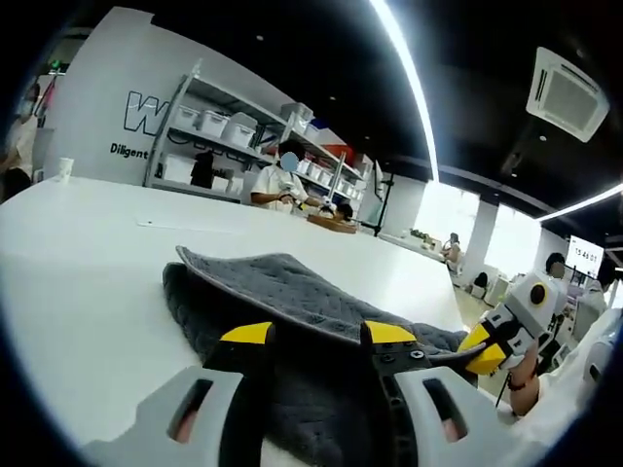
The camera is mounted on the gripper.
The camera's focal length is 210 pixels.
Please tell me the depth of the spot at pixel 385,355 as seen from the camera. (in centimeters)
Approx. 7.2 centimeters
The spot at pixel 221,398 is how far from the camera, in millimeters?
Approx. 45 millimeters
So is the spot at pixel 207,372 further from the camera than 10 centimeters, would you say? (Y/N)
N
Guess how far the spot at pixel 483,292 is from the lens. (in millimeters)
Approx. 3792 millimeters
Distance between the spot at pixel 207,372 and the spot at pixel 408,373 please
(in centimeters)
Approx. 7.5 centimeters
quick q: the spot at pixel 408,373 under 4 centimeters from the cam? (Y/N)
N
